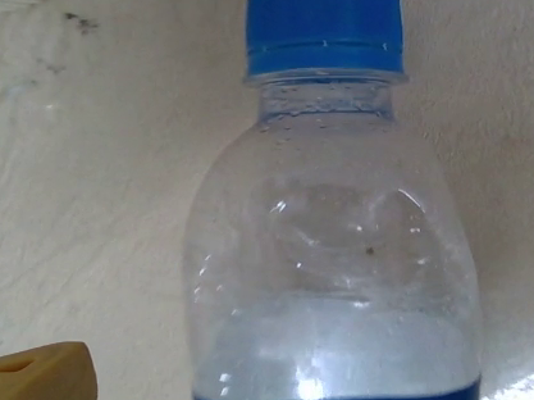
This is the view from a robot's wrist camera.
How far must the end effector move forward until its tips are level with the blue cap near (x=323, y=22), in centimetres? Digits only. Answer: 2.1
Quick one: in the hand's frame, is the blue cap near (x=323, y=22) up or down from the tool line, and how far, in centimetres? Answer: up 5.9
